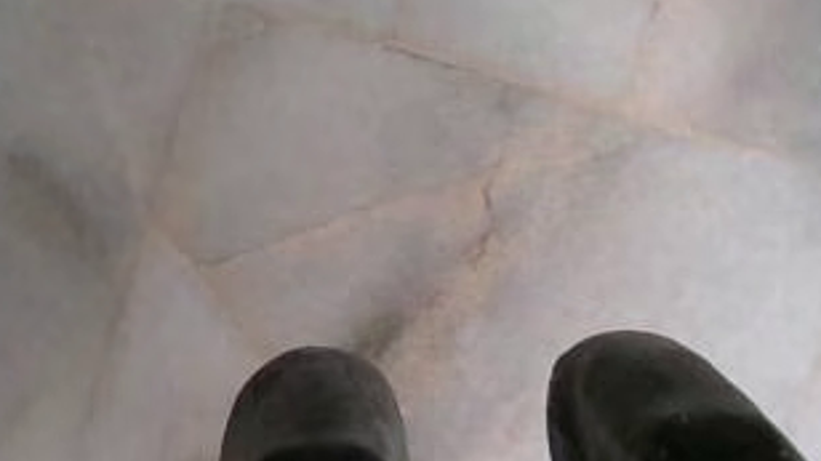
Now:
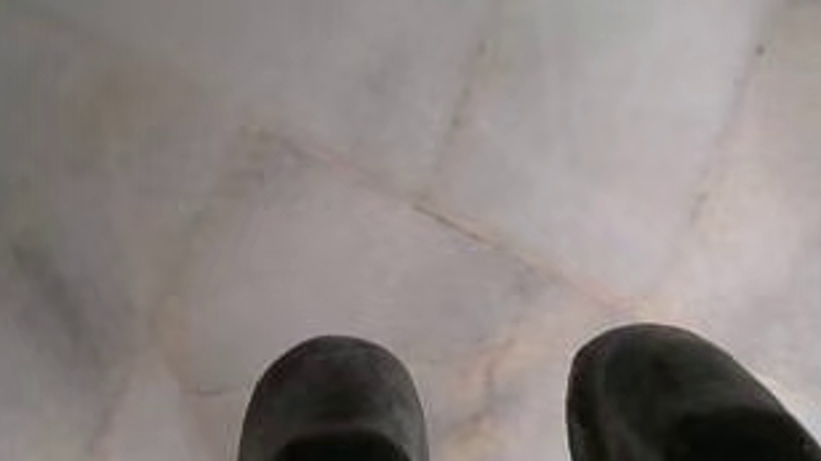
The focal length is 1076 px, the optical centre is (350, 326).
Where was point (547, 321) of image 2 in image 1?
[534, 134]
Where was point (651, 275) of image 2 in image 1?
[624, 73]
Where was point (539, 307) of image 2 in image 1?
[522, 122]
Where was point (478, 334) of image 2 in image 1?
[468, 158]
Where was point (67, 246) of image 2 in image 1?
[59, 144]
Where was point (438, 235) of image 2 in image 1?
[412, 71]
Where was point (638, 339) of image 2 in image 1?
on the gripper
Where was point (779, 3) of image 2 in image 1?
out of view
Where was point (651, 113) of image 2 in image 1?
out of view
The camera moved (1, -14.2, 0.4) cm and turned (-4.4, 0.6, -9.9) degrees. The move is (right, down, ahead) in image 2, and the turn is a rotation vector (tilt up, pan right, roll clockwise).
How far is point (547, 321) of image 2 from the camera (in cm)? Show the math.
Match in image 1: (534, 134)
Lens distortion: small
Without the rotation = (534, 134) rotated by (4.4, -0.6, 9.9) degrees = (563, 83)
Shift in y = 83 - 321 = -238 px
Pixels from centre = 83 - 326 = -243 px
Depth = (focal length · move down - pixels from centre · move ahead) / shift = (1076 · (-14.2) - (-243) · 0.4) / (-238) = (-15279.2 - (-97.2)) / (-238) = -15182 / (-238) = 63.8 cm
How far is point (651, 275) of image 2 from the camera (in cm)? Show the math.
Match in image 1: (624, 73)
Lens distortion: small
Without the rotation = (624, 73) rotated by (4.4, -0.6, 9.9) degrees = (665, 37)
Shift in y = 37 - 275 = -238 px
Pixels from centre = 37 - 326 = -289 px
Depth = (focal length · move down - pixels from centre · move ahead) / shift = (1076 · (-14.2) - (-289) · 0.4) / (-238) = (-15279.2 - (-115.6)) / (-238) = -15163.6 / (-238) = 63.7 cm
